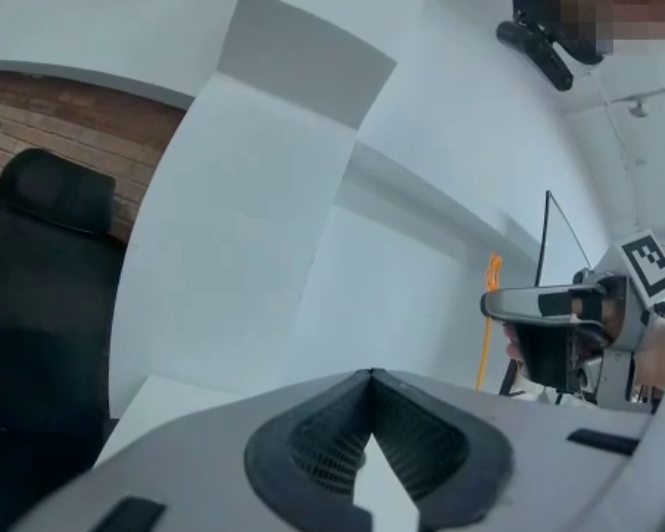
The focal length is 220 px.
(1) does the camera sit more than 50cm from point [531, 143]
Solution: Yes.
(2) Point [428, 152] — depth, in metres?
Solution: Maybe 0.636m.
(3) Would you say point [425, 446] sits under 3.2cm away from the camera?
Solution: No.
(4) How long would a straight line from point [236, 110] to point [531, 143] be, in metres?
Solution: I get 1.502m.
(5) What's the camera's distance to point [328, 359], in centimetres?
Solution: Close to 72.6cm.
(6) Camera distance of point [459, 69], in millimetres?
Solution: 693mm.
